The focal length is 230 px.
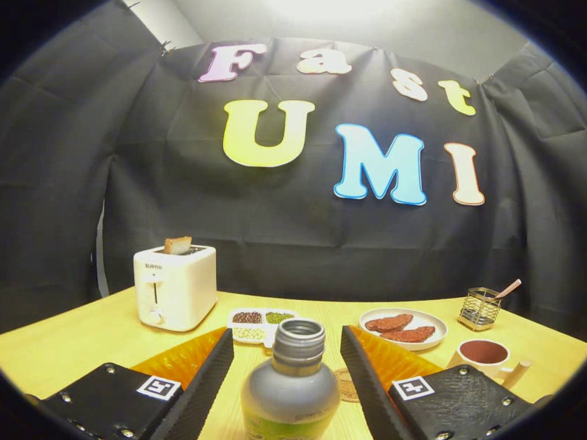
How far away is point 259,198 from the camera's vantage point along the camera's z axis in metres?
0.68

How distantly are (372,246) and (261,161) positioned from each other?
445mm

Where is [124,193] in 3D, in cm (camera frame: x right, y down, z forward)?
(-59.6, -12.4, 66.8)

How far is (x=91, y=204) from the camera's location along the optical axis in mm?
606

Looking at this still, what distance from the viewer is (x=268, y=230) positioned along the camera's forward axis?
2.208 feet

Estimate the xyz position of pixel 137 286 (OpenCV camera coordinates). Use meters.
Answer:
(-0.276, 0.128, 0.332)

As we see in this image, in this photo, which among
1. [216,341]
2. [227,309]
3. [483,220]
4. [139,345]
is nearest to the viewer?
[216,341]

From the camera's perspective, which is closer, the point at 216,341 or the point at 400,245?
the point at 216,341

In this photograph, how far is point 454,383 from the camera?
0.05 metres

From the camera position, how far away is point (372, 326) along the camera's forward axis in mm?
403

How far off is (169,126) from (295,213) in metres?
0.58

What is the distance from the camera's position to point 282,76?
2.438 feet

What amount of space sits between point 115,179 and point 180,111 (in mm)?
371

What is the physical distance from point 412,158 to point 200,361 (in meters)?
0.82

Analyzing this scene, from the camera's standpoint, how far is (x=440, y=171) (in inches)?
27.58

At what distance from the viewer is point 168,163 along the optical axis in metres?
0.69

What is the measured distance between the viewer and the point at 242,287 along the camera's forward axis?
26.12 inches

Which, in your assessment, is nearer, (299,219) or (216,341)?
(216,341)

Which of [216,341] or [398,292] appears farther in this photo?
[398,292]

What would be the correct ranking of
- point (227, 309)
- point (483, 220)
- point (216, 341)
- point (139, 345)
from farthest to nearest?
point (483, 220) → point (227, 309) → point (139, 345) → point (216, 341)

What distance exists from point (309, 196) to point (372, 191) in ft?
0.64

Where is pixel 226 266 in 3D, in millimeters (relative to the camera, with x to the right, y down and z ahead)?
(-201, 158, 668)

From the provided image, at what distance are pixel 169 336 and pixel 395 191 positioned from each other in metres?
0.73
